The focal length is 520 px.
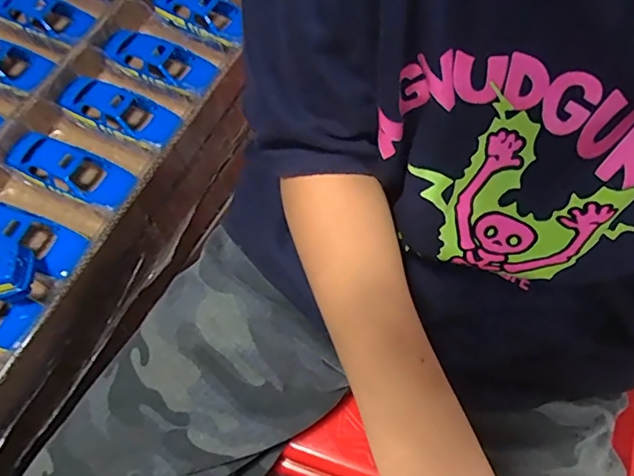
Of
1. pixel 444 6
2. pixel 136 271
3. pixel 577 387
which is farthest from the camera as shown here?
pixel 136 271

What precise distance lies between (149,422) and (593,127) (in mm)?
380

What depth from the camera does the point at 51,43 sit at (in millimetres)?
643

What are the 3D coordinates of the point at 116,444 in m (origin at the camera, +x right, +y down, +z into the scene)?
(-0.159, 0.167, 0.420)

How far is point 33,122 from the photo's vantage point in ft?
1.88

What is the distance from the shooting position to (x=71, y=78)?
23.16 inches

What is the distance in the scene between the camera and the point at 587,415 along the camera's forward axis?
1.235ft

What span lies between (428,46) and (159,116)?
40.0 cm

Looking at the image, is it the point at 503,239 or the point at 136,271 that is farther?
the point at 136,271

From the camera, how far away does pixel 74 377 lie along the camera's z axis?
20.22 inches

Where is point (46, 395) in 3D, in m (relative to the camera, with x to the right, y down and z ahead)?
(-0.241, 0.143, 0.482)

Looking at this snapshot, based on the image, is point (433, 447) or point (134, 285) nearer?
point (433, 447)

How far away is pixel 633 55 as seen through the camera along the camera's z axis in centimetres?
20.5

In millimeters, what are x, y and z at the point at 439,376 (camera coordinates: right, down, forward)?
(56, 62, 225)

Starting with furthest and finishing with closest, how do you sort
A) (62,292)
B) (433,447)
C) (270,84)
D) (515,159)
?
(62,292)
(270,84)
(515,159)
(433,447)

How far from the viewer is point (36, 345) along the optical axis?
45.3 centimetres

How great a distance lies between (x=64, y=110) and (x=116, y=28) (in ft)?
0.38

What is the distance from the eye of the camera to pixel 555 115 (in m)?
0.24

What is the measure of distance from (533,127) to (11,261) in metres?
0.42

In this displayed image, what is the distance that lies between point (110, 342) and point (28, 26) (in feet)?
1.25

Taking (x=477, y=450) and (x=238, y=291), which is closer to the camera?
(x=477, y=450)

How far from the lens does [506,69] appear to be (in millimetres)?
237

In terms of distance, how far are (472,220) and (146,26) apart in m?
0.54
